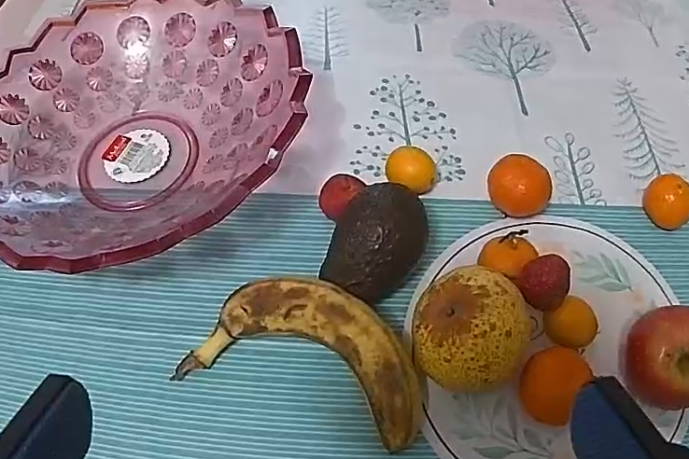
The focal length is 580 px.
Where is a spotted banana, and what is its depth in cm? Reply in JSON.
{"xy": [329, 334], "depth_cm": 31.4}
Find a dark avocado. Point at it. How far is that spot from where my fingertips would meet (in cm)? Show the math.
Where the fingertips would meet: at (323, 369), depth ≈ 13.1 cm
Dark avocado: at (375, 241), depth ≈ 33.3 cm
Ahead = object depth − fingertip depth = 33.3 − 13.1 = 20.2 cm
Right of the fingertips ≈ 3.0 cm
Down from the fingertips ≈ -2.3 cm
Total distance = √(ahead² + right² + down²) = √(20.2² + 3.0² + (-2.3)²) = 20.6 cm
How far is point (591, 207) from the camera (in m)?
0.399
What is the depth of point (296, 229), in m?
0.396
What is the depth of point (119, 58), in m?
0.463
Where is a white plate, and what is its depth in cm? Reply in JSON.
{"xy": [497, 455], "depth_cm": 30.5}
